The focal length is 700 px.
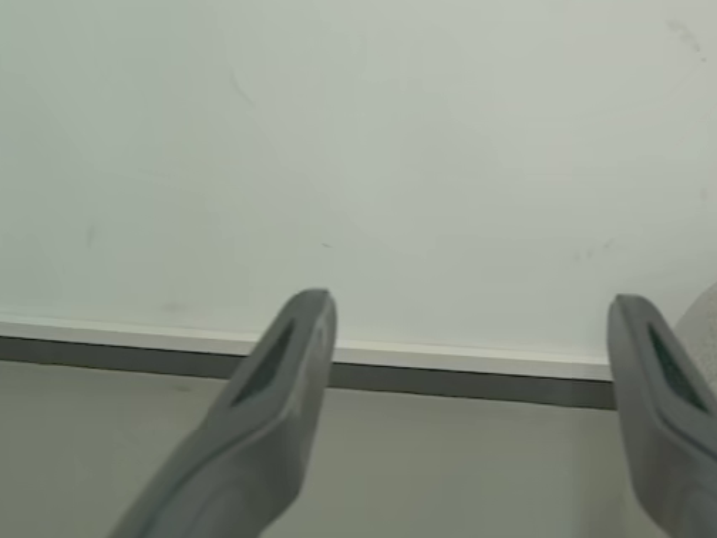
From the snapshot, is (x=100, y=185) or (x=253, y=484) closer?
(x=253, y=484)

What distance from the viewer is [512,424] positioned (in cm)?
79.2

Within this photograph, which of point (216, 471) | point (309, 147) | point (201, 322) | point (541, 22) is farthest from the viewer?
point (201, 322)

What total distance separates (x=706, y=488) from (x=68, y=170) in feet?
2.760

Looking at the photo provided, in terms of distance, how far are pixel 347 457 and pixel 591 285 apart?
1.070 ft

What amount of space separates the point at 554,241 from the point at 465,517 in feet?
0.966

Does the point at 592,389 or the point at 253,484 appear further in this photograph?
the point at 592,389

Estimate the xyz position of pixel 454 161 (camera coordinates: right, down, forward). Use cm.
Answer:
(9.5, -10.9, 69.6)

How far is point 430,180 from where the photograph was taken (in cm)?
71.3

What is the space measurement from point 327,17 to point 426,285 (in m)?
0.297

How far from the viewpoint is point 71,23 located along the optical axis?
735 mm

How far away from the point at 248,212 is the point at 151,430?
279 mm

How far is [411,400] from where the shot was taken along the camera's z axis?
0.847 m

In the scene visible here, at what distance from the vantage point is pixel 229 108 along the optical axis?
0.734 m

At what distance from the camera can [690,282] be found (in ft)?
2.266

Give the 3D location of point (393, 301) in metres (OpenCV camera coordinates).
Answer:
(0.039, 0.036, 0.799)

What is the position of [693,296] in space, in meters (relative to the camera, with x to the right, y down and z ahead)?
(0.356, 0.030, 0.699)

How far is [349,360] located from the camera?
2.766ft

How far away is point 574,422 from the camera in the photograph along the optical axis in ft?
2.572

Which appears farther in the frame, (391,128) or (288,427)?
(391,128)

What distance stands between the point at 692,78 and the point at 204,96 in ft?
1.561

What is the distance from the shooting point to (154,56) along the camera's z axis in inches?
28.64

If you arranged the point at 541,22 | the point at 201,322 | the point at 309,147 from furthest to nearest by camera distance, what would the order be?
1. the point at 201,322
2. the point at 309,147
3. the point at 541,22
